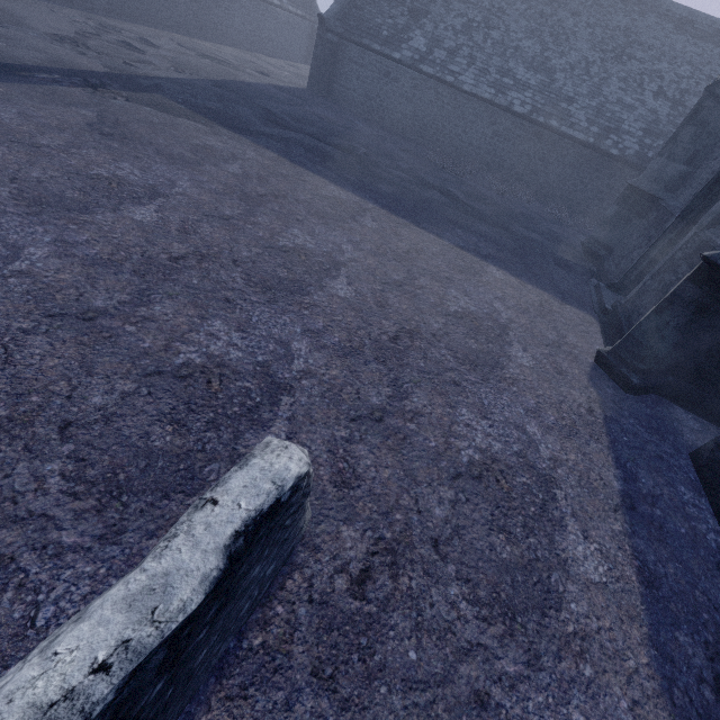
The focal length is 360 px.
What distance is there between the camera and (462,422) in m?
4.55

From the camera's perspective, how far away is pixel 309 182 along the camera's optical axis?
924 cm

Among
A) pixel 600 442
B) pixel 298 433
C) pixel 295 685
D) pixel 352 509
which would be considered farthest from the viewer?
pixel 600 442

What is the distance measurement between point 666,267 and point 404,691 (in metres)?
9.45

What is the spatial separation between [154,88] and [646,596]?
15.8m

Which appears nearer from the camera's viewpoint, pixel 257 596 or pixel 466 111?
pixel 257 596

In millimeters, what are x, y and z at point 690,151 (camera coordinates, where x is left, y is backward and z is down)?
(-9186, -10016, -5806)

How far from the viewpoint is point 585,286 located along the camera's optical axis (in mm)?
10367

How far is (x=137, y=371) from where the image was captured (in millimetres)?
3578

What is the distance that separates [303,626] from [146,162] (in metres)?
8.23

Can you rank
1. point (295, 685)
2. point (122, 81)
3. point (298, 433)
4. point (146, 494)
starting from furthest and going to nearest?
point (122, 81)
point (298, 433)
point (146, 494)
point (295, 685)

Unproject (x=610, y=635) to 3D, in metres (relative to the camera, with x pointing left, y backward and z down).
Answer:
(-2.21, -3.18, 2.43)

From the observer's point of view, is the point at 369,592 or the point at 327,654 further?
the point at 369,592

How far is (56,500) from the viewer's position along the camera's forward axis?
8.51 feet

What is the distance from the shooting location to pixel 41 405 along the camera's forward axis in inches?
120

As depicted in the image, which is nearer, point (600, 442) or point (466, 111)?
point (600, 442)

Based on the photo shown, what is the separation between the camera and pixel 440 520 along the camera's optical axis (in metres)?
3.46

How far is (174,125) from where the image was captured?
9.12m

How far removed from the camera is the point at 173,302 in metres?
4.46

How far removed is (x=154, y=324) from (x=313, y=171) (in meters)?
7.71

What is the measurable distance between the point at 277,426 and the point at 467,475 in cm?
213

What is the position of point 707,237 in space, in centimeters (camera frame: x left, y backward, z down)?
(-687, -713, -242)

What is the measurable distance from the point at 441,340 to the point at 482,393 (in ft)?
3.68
